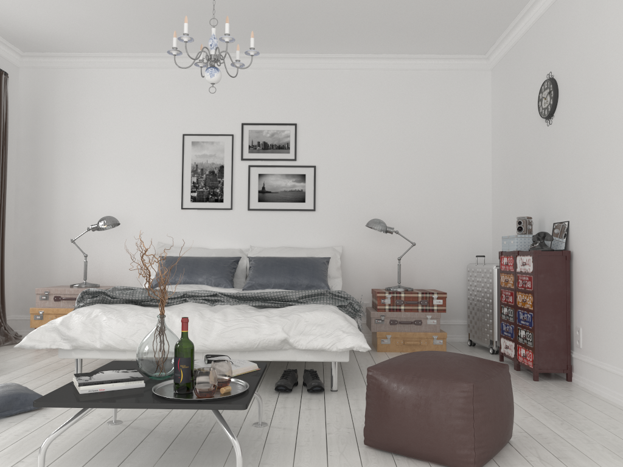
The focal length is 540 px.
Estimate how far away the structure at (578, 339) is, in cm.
379.3
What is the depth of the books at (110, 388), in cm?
230.2
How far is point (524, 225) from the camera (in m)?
4.375
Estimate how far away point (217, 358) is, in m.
2.636
